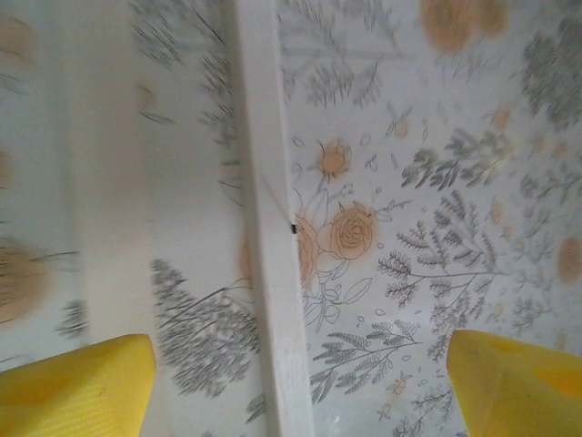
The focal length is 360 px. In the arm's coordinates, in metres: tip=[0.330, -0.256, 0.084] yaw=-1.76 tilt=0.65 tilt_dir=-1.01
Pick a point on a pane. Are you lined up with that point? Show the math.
Pane: at (205, 309)
Where the gripper would land, going straight down: (224, 296)
Error right in the picture ≈ -0.008 m
Error up in the picture ≈ -0.005 m
Picture right, in the arm's axes = (cos(yaw), sin(yaw)) = (cos(-1.76), sin(-1.76)) = (-0.188, -0.982)
Picture up, in the arm's axes = (-sin(yaw), cos(yaw)) = (0.982, -0.188)
Move = error right × picture right + error up × picture up = -0.008 × (-0.188, -0.982) + (-0.005) × (0.982, -0.188) = (-0.003, 0.009) m
New position = tip + move = (0.330, -0.256) + (-0.003, 0.009) = (0.327, -0.247) m
Distance to move = √((-0.003)² + 0.009²) = 0.009 m
Lined up (within 0.02 m)? 0.009 < 0.02, so yes
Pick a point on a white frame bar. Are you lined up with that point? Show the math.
White frame bar: at (102, 120)
Where the gripper would land, going straight down: (224, 296)
Error right in the picture ≈ -0.044 m
Error up in the picture ≈ 0.072 m
Picture right, in the arm's axes = (cos(yaw), sin(yaw)) = (cos(-1.76), sin(-1.76)) = (-0.188, -0.982)
Picture up, in the arm's axes = (-sin(yaw), cos(yaw)) = (0.982, -0.188)
Move = error right × picture right + error up × picture up = -0.044 × (-0.188, -0.982) + 0.072 × (0.982, -0.188) = (0.079, 0.030) m
New position = tip + move = (0.330, -0.256) + (0.079, 0.030) = (0.409, -0.226) m
Distance to move = √(0.079² + 0.030²) = 0.085 m
Lined up (within 0.02 m)? 0.085 ≥ 0.02, so no
